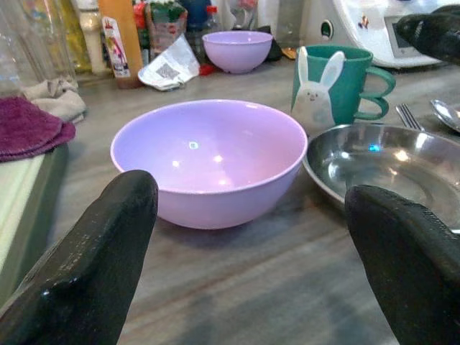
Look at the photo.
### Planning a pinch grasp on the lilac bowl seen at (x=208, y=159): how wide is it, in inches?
4.7

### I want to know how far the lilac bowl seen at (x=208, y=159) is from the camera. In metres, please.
0.270

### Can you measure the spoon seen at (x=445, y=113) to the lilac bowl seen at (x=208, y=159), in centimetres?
30.0

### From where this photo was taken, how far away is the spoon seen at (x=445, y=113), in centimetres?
35.5

